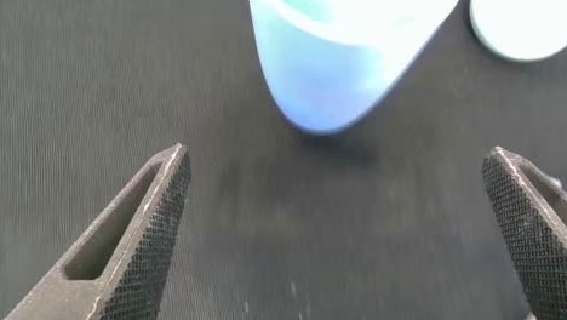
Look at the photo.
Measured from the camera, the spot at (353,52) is 5 inches away.
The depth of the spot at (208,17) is 10 inches.
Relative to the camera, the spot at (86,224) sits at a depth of 8 inches.
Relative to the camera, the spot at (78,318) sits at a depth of 3 inches.
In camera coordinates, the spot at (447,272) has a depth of 8 inches.
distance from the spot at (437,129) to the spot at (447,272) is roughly 3 inches
